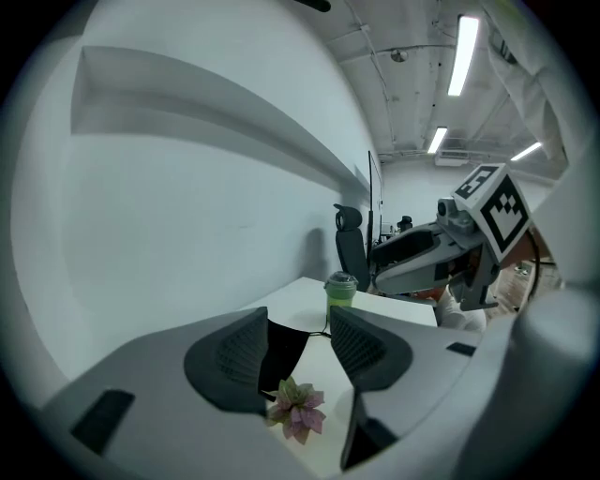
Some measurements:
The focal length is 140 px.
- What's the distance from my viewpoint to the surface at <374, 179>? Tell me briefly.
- Roughly 55.3 in from the viewpoint.
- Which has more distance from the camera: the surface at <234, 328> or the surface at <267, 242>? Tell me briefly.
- Probably the surface at <267, 242>.
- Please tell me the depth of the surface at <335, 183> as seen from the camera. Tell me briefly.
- Roughly 50.6 in from the viewpoint.
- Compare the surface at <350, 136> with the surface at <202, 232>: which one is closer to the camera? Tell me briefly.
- Looks like the surface at <202, 232>.
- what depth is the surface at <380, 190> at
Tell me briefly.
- It's roughly 81.0 in from the lens.
